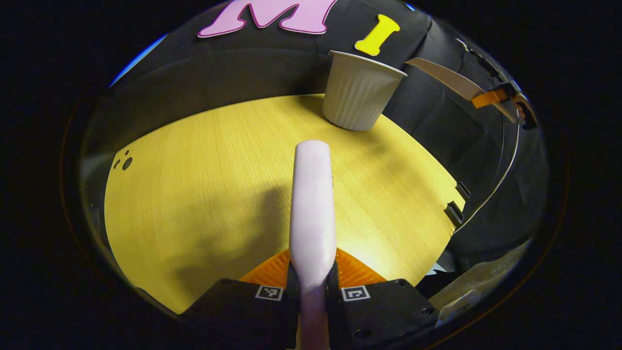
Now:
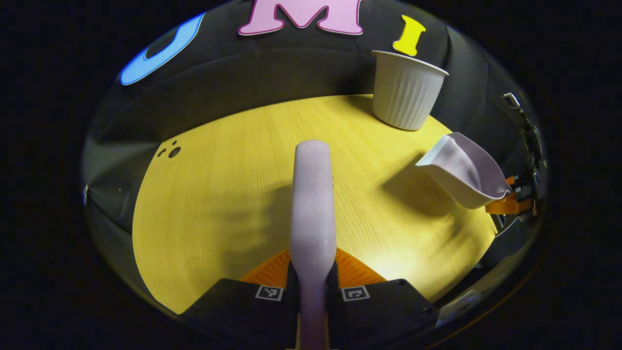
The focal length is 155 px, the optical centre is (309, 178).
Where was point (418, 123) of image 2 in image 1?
[368, 124]
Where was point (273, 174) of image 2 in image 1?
[219, 186]
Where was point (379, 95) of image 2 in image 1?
[330, 96]
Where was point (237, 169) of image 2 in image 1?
[185, 181]
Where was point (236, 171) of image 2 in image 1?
[184, 183]
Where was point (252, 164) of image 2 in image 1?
[199, 175]
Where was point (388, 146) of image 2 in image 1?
[335, 149]
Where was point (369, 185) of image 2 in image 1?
hidden
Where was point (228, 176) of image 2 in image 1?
[177, 190]
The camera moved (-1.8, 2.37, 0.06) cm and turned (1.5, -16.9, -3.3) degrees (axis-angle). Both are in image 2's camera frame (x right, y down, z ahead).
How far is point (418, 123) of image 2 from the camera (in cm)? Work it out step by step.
In image 1: (368, 124)
Lens distortion: too large to triangulate
Depth by eye ~ 34.6 cm
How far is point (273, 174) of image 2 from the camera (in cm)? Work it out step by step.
In image 1: (219, 186)
Lens distortion: too large to triangulate
Depth by eye ~ 28.3 cm
